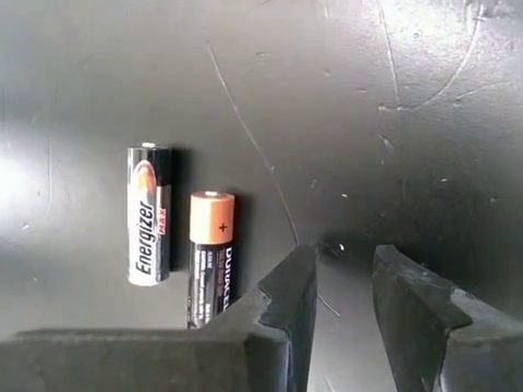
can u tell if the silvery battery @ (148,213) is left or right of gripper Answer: left
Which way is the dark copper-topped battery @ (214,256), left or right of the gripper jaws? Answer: left
